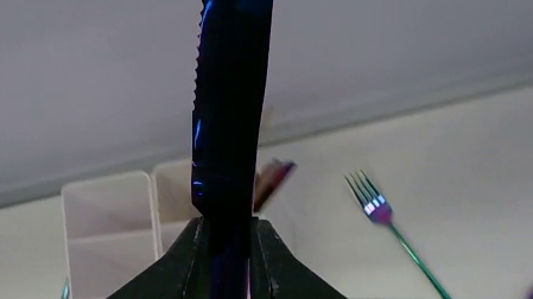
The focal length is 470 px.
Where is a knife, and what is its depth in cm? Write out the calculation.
Position in the image: (234, 59)
Endpoints: (193, 150), (255, 156)
Size in pixels = √((255 − 193)² + (156 − 150)²) = 62 px
Physical size ≈ 1.7 cm
Distance from the camera = focal length × physical size ÷ size in pixels = 470 × 1.7 ÷ 62 = 12.9 cm
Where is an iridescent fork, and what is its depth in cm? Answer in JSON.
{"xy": [388, 226], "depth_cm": 44.8}
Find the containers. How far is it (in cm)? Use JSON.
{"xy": [109, 220], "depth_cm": 47.4}
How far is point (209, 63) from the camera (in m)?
0.122
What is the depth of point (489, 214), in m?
0.421
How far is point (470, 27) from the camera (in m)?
0.443
